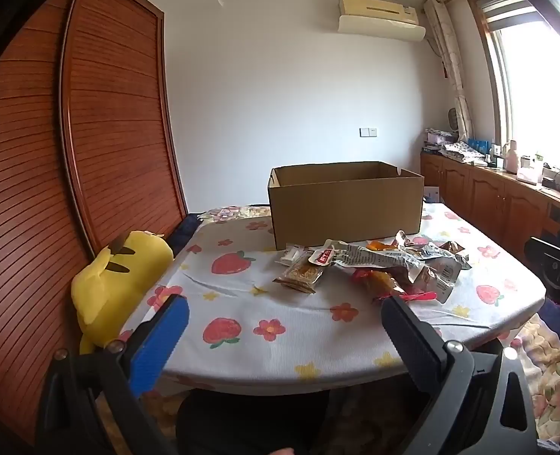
Between the spot at pixel (219, 168) and the spot at pixel (402, 161), how far is it?
Options: 1.82 m | 3.75 m
Answer: 1.82 m
What is the distance between the spot at pixel (321, 358) and the spot at pixel (179, 382), measured point to point?
Options: 0.27 m | 0.10 m | 0.44 m | 0.16 m
Answer: 0.16 m
Which one is closer up, the spot at pixel (321, 358) or the spot at pixel (367, 52)?
Options: the spot at pixel (321, 358) | the spot at pixel (367, 52)
Answer: the spot at pixel (321, 358)
For this image, determine the depth of the spot at pixel (402, 161).
Options: 2.04 m | 1.38 m | 0.93 m
Answer: 2.04 m
